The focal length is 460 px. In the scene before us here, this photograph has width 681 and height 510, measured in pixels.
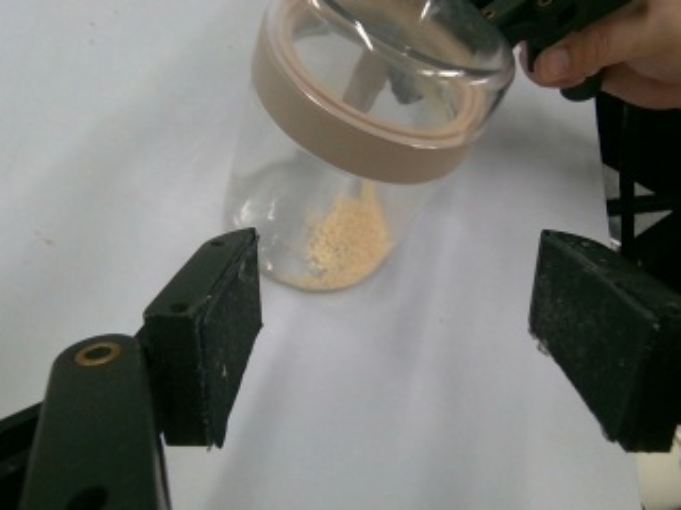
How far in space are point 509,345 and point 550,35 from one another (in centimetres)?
14.2

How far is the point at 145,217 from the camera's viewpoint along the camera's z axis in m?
0.195

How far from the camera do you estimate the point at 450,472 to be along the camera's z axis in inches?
7.10

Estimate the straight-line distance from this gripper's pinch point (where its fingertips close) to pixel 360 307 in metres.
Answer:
0.098

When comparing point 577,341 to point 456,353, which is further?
point 456,353

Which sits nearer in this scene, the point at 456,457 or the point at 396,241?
the point at 456,457

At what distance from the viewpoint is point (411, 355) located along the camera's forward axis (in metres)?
0.202

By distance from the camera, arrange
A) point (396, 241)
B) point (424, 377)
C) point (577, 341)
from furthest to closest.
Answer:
point (396, 241) → point (424, 377) → point (577, 341)

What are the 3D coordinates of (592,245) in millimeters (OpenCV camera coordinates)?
(53, -2, 96)

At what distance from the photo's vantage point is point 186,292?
0.078 metres

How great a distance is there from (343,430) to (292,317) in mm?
49

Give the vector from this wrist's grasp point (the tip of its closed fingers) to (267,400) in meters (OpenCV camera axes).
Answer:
(-0.040, 0.052, 0.061)

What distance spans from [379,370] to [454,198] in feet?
0.392

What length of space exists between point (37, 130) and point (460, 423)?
0.220 m

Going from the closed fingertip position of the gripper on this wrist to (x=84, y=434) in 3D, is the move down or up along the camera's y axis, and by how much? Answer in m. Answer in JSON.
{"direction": "down", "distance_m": 0.019}

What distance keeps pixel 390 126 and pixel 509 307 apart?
0.467ft

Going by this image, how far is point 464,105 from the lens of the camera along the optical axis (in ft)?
0.505

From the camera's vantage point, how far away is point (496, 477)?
18.6 centimetres

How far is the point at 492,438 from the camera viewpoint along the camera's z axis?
19.4 centimetres

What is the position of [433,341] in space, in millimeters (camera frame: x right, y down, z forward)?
(42, 39, 210)

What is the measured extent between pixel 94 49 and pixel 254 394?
7.56 inches

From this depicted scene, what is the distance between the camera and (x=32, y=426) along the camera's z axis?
0.210 ft

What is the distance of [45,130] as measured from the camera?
0.201m

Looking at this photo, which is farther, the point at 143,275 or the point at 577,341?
the point at 143,275

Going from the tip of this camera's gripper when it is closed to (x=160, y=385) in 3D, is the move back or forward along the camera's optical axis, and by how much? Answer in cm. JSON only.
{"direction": "back", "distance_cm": 4.0}

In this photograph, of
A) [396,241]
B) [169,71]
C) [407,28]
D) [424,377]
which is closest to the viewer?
[407,28]

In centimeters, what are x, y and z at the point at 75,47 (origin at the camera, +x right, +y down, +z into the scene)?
(-13.2, -10.3, 23.2)
